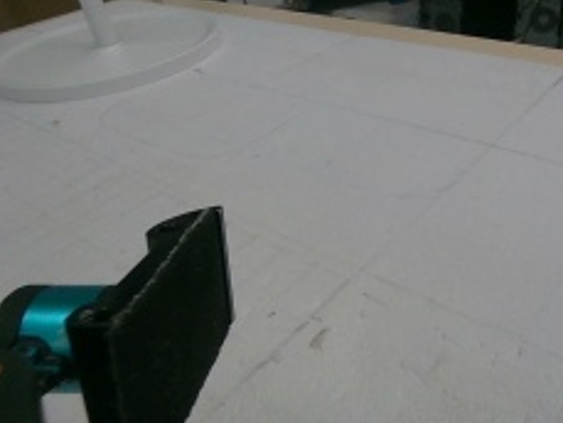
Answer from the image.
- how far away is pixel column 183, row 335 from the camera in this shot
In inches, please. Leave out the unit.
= 3.3
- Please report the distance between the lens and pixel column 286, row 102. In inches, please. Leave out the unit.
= 15.1
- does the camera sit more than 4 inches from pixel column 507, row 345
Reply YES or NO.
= YES
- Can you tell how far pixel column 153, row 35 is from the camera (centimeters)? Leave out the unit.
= 53.2
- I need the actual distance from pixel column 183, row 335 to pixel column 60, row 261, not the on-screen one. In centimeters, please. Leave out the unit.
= 21.4
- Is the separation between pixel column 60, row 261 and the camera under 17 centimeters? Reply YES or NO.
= NO
